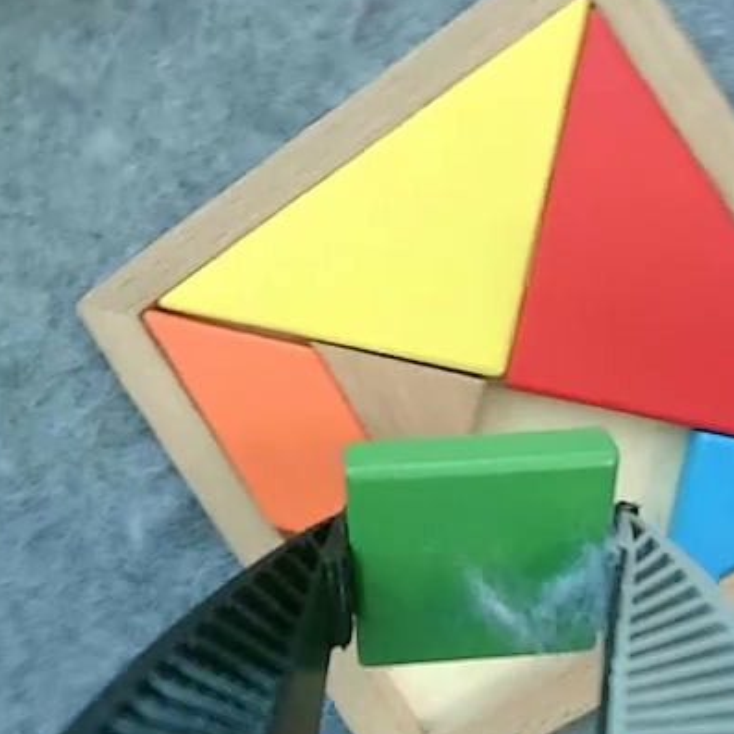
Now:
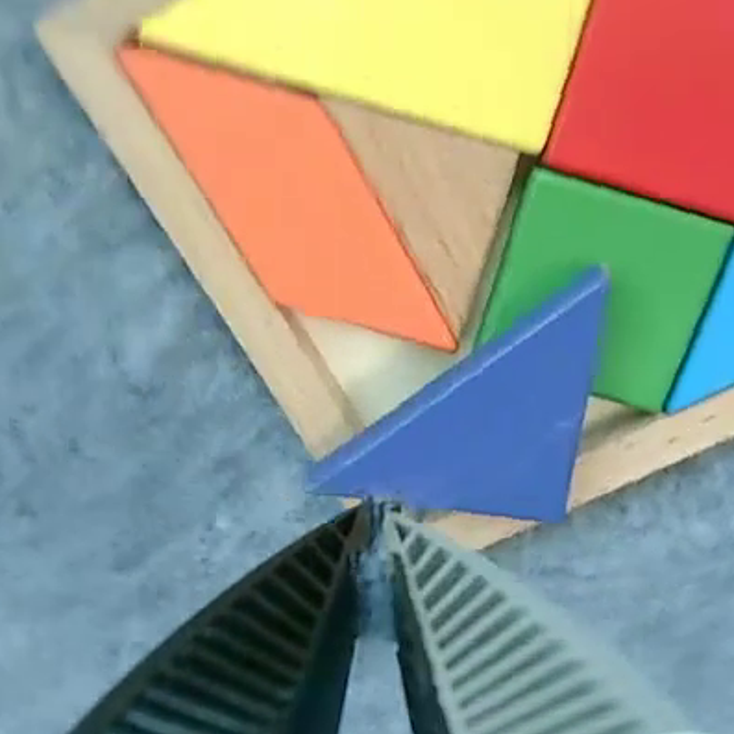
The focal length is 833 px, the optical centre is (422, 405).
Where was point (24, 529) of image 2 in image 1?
[20, 714]
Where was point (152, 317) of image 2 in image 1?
[156, 506]
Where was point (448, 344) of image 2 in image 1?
hidden
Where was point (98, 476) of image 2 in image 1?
[94, 660]
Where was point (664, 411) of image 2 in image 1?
hidden
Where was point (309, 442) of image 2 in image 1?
hidden
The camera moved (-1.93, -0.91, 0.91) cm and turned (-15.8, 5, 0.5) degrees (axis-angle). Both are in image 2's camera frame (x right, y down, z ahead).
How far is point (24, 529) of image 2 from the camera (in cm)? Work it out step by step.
Match in image 1: (20, 714)
Lens distortion: small
Corrected for the turn = (20, 714) rotated by (15.8, -5, -0.5) degrees = (-44, 483)
Disparity in x = -44 - 24 = -68 px
Pixels from centre = -44 - 422 = -466 px
Depth = (focal length * move right - pixels from centre * move ahead) / disparity = (833 * (-1.93) - (-466) * 0.91) / (-68) = (-1607.69 - (-424.06)) / (-68) = -1183.63 / (-68) = 17.4 cm
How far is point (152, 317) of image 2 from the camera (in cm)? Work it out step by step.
Match in image 1: (156, 506)
Lens distortion: small
Corrected for the turn = (156, 506) rotated by (15.8, -5, -0.5) degrees = (72, 277)
Disparity in x = 72 - 152 = -80 px
Pixels from centre = 72 - 422 = -350 px
Depth = (focal length * move right - pixels from centre * move ahead) / disparity = (833 * (-1.93) - (-350) * 0.91) / (-80) = (-1607.69 - (-318.5)) / (-80) = -1289.19 / (-80) = 16.1 cm
